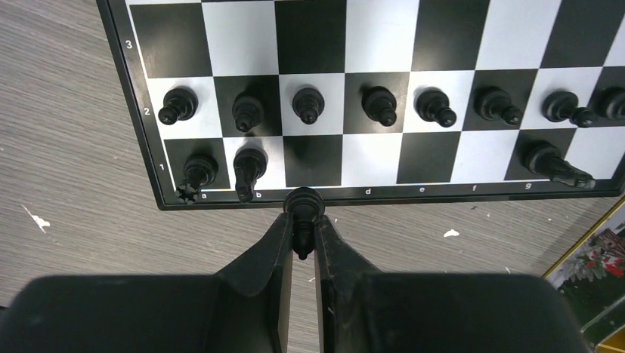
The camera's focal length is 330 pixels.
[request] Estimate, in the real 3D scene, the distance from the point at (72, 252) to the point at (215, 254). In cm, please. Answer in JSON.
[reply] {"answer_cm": 10}
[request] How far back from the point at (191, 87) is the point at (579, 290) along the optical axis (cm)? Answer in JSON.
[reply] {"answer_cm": 7}
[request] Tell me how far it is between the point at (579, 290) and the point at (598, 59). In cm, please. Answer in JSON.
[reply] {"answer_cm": 16}
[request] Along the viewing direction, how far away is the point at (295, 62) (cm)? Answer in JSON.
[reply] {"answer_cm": 15}
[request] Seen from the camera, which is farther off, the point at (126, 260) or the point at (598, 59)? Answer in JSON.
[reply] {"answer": "point at (126, 260)"}
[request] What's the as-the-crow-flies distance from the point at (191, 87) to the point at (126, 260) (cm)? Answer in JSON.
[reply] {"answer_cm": 15}
